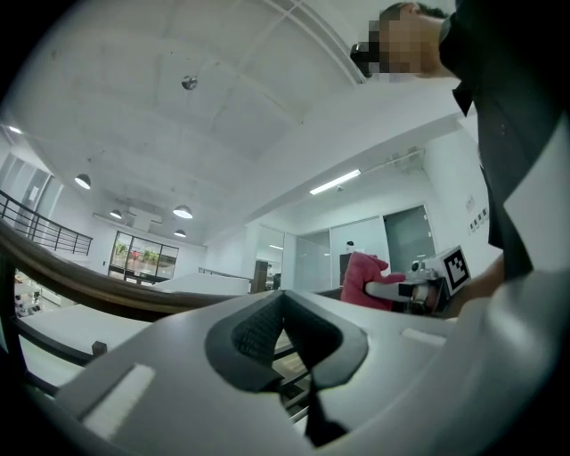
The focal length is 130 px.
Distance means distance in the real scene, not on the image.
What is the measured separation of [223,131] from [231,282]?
257.3 cm

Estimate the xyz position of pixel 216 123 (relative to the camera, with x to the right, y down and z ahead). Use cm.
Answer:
(-114.7, -182.8, 189.4)

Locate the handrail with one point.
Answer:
(90,289)

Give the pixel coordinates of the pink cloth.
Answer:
(365, 278)

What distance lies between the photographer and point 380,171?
2277mm

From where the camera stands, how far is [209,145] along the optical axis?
2297mm

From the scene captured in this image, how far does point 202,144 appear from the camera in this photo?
7.402ft

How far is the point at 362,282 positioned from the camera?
20.0 centimetres

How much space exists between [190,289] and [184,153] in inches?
109.25

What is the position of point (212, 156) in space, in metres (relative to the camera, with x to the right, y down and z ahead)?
(-1.509, -1.534, 2.543)

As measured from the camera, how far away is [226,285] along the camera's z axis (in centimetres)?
165.6

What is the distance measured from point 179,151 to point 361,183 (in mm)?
4020

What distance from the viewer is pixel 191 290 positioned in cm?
134.0

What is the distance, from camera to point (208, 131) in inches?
79.11

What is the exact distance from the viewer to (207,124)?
6.158 ft
